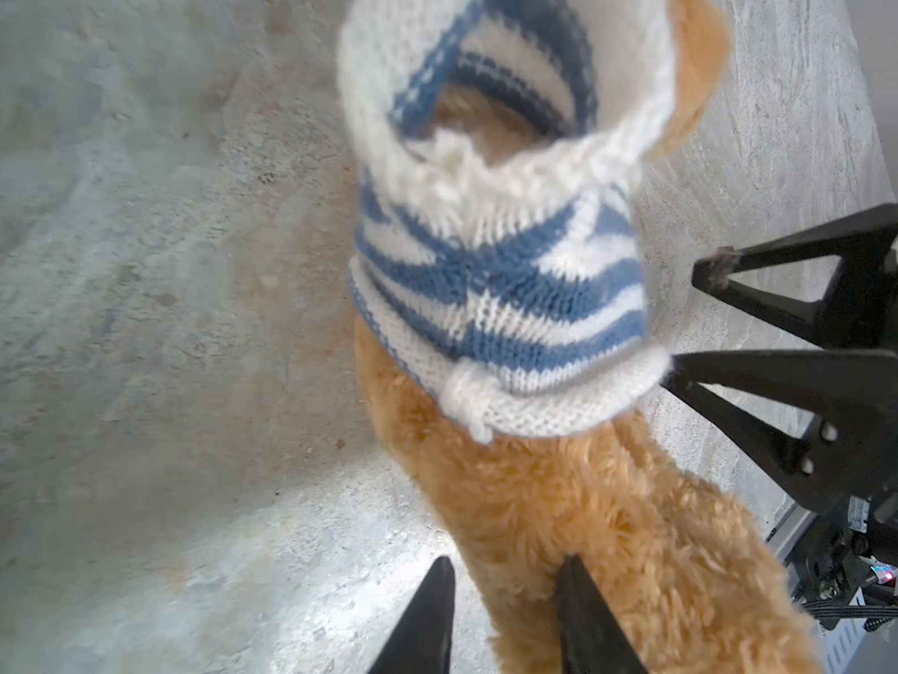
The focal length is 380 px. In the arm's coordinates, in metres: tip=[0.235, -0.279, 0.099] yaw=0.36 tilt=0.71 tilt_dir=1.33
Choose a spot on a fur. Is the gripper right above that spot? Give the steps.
Fur: at (596, 513)
Going straight down, the gripper lands at: (501, 576)
Error right in the image ≈ 0.018 m
Error up in the image ≈ 0.016 m
Image right, in the arm's axes = (cos(yaw), sin(yaw)) = (cos(0.36), sin(0.36)) = (0.936, 0.352)
Image up, in the arm's axes = (-sin(yaw), cos(yaw)) = (-0.352, 0.936)
Move = error right · image right + error up · image up = 0.018 · (0.936, 0.352) + 0.016 · (-0.352, 0.936) = (0.011, 0.021) m
Target = tip + move = (0.235, -0.279) + (0.011, 0.021) = (0.246, -0.258) m
Distance to move = √(0.011² + 0.021²) = 0.024 m
Lined up (within 0.02 m)? 0.024 ≥ 0.02, so no
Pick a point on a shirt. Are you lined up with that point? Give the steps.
Shirt: at (496, 292)
Going straight down, the gripper lands at: (501, 576)
Error right in the image ≈ -0.014 m
Error up in the image ≈ 0.059 m
Image right, in the arm's axes = (cos(yaw), sin(yaw)) = (cos(0.36), sin(0.36)) = (0.936, 0.352)
Image up, in the arm's axes = (-sin(yaw), cos(yaw)) = (-0.352, 0.936)
Move = error right · image right + error up · image up = -0.014 · (0.936, 0.352) + 0.059 · (-0.352, 0.936) = (-0.034, 0.050) m
Target = tip + move = (0.235, -0.279) + (-0.034, 0.050) = (0.201, -0.229) m
Distance to move = √((-0.034)² + 0.050²) = 0.060 m
Lined up (within 0.02 m)? 0.060 ≥ 0.02, so no
